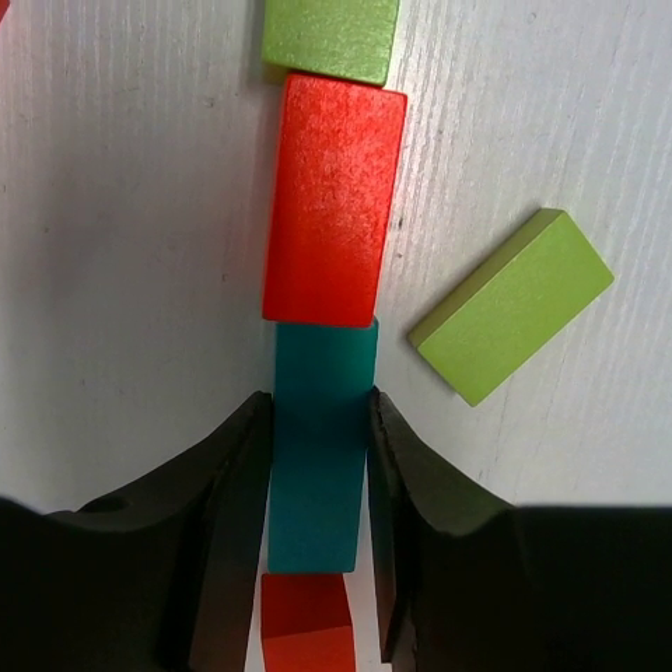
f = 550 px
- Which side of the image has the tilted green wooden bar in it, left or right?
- Right.
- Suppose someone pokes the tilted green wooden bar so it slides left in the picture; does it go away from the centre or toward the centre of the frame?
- Toward the centre.
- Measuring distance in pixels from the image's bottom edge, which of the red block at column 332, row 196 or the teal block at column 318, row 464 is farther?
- The red block.
